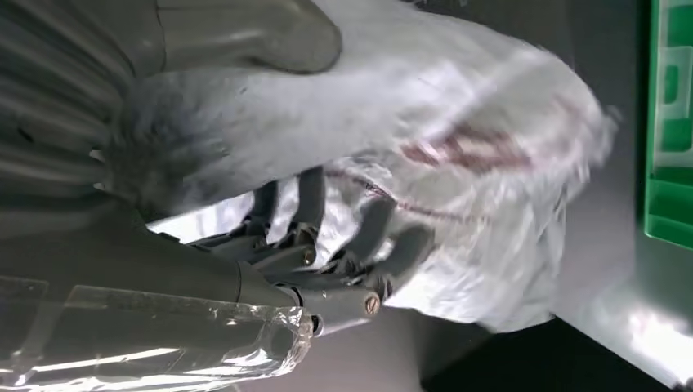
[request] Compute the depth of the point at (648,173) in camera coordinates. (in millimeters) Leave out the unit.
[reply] 405
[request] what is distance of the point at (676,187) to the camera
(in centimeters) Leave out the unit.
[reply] 38.9
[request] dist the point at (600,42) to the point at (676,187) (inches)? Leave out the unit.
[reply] 8.2
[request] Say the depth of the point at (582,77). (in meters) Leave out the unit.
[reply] 0.308
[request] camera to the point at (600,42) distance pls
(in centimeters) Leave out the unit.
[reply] 30.5
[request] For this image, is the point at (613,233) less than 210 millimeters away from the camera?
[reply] no
